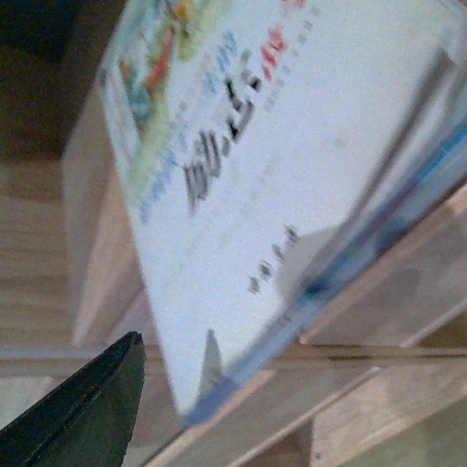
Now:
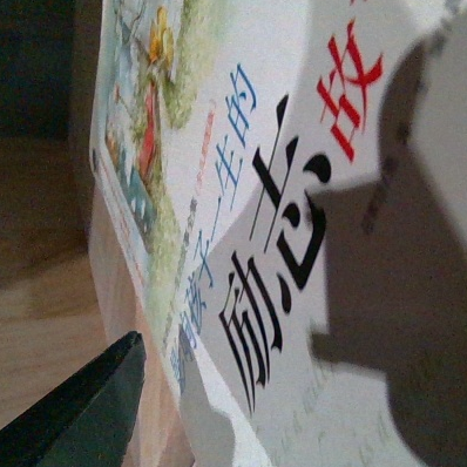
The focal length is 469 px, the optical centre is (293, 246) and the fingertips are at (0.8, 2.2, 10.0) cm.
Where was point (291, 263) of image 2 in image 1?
[233, 130]
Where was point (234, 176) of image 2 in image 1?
[214, 89]
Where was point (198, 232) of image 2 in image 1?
[182, 122]
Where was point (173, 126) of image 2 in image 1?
[181, 58]
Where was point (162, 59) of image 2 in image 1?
[183, 17]
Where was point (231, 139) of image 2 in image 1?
[217, 69]
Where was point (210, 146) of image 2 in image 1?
[204, 72]
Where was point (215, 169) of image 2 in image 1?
[203, 85]
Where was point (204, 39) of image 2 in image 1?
[214, 14]
